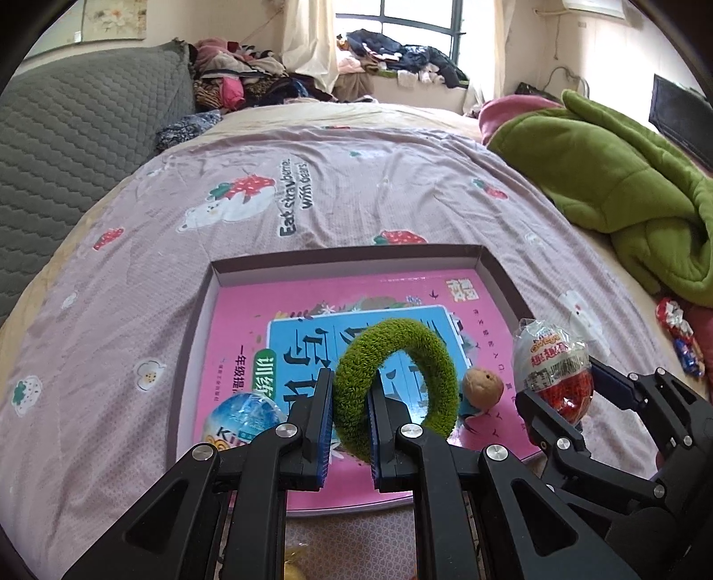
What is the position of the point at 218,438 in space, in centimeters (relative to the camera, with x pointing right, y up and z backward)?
(-7.1, -7.1, -12.2)

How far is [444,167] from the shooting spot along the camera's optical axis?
1.582ft

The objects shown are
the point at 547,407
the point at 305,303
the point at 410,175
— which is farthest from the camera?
the point at 410,175

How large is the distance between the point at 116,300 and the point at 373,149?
0.56 metres

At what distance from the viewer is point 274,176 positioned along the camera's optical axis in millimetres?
430

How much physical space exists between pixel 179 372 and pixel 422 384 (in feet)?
0.62

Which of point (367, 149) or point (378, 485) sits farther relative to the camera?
point (367, 149)

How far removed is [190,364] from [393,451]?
0.610 ft

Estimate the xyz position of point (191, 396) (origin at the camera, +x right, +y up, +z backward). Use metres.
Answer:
(-0.125, -0.070, -0.179)

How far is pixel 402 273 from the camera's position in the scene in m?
0.28

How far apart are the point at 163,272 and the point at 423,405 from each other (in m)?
0.32

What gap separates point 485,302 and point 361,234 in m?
0.17

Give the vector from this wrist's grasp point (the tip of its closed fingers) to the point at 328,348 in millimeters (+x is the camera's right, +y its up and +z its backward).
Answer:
(-19, 0, -94)

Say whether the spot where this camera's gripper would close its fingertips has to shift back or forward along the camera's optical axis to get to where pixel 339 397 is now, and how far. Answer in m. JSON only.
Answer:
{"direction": "back", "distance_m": 0.029}

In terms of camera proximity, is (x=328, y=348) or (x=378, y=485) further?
(x=328, y=348)

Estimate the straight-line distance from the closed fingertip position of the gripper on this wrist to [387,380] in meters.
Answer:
0.08

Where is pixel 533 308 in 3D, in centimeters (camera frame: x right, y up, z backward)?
(20.3, -0.3, -26.0)

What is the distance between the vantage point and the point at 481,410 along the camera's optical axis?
0.19 metres

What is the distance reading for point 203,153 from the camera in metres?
0.55

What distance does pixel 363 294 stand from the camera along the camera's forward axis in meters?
0.26

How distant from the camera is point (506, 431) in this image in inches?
6.81

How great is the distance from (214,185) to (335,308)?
35.9cm

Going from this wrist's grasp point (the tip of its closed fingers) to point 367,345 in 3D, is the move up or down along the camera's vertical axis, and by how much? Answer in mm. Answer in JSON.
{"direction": "up", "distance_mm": 19}

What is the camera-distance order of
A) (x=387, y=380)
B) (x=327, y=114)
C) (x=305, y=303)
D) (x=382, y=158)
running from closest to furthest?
(x=387, y=380) < (x=305, y=303) < (x=382, y=158) < (x=327, y=114)

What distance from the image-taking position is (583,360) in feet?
0.37

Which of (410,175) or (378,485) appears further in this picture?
(410,175)

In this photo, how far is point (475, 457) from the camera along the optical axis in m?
0.07
